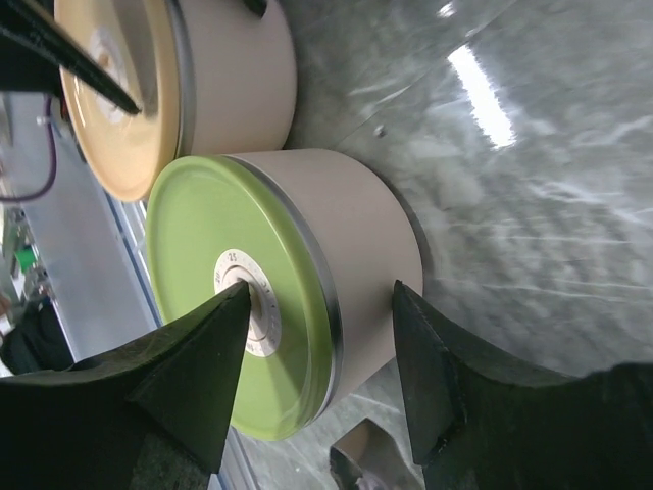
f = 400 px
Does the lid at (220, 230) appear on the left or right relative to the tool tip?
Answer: To line up with the lid at (220, 230), the gripper must shift left.
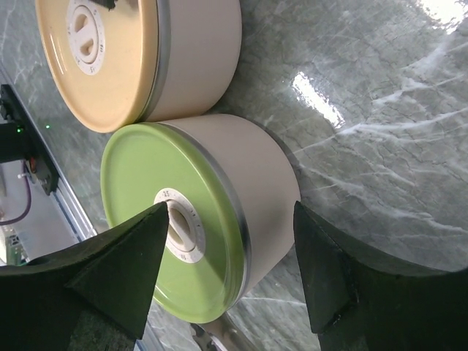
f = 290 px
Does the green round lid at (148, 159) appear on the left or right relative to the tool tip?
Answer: To line up with the green round lid at (148, 159), the gripper must shift left.
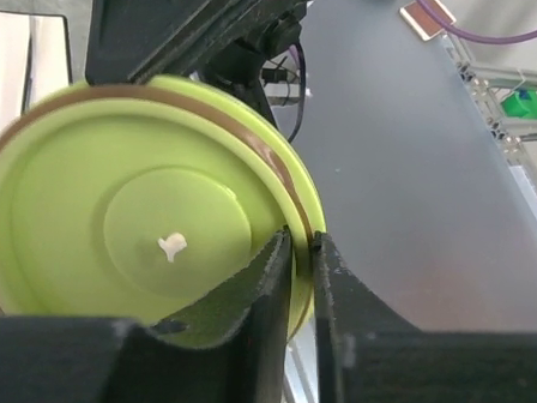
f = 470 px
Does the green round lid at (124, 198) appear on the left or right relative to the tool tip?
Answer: To line up with the green round lid at (124, 198), the gripper must shift left.
